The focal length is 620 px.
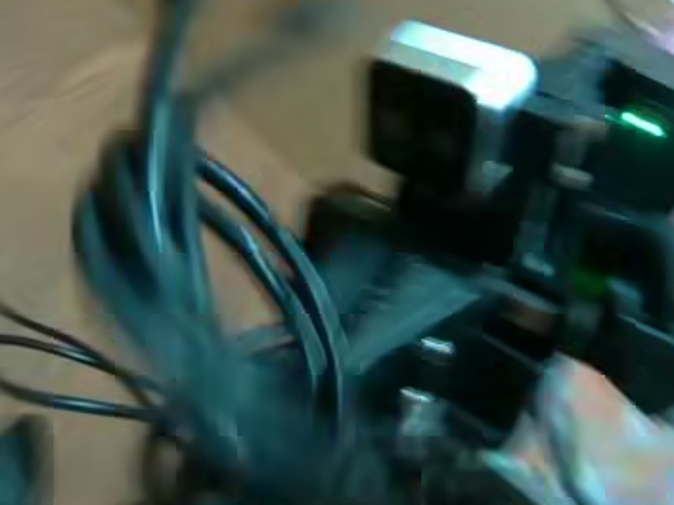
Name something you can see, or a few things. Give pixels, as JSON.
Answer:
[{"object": "cables", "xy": [171, 299]}]

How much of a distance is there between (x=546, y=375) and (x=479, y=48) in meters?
0.11

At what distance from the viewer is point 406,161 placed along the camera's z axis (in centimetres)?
20.4

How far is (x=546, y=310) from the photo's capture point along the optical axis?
0.694ft

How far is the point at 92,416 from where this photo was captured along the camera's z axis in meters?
0.47

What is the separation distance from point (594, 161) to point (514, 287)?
6.9 cm

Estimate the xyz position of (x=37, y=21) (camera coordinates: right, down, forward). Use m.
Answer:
(-0.338, -0.262, 0.652)

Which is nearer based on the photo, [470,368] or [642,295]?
[470,368]

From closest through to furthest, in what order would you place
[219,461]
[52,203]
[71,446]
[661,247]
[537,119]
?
[219,461]
[537,119]
[661,247]
[71,446]
[52,203]

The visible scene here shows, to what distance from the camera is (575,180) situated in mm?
252

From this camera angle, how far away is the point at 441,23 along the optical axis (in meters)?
0.79

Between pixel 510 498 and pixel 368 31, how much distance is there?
79.2 cm

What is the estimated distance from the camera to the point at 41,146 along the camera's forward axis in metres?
0.56

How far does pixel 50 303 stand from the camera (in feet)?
1.59

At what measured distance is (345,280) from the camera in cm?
19.9

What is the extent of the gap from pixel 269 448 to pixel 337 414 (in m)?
0.02

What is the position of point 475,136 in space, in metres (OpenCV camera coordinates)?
(0.039, -0.033, 0.185)

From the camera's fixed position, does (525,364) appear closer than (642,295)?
Yes
